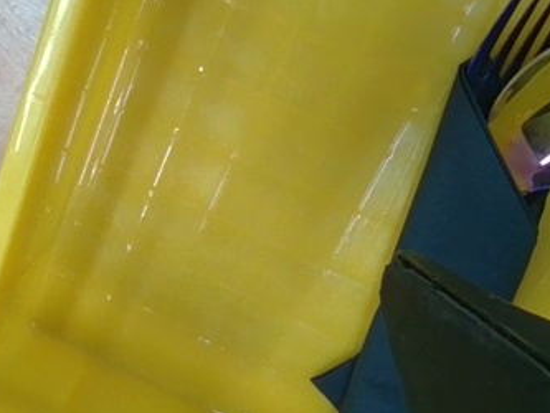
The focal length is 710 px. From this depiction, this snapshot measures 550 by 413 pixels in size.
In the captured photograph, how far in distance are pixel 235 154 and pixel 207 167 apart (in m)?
0.013

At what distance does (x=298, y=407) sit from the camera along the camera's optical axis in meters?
0.328

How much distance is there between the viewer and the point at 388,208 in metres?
0.290

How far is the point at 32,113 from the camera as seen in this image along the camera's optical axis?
8.69 inches

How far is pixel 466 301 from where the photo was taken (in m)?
0.116

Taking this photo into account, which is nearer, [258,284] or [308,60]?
[308,60]

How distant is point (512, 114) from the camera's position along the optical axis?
250 millimetres

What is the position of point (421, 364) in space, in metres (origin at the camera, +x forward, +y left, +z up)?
(0.130, -0.025, -0.027)

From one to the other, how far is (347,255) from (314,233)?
0.016 metres

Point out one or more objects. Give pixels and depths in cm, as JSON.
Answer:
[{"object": "yellow bin", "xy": [223, 167], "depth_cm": 28.8}]

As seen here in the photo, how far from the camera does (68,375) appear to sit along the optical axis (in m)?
0.307

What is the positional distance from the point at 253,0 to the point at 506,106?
96mm

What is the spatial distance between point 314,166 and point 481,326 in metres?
0.183

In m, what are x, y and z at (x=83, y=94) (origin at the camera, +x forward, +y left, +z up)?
(0.267, 0.074, 0.043)

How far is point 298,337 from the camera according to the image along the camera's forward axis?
315 mm

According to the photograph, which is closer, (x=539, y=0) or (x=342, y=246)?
(x=539, y=0)

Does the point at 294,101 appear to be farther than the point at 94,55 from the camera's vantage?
Yes

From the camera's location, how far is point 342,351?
1.034 ft
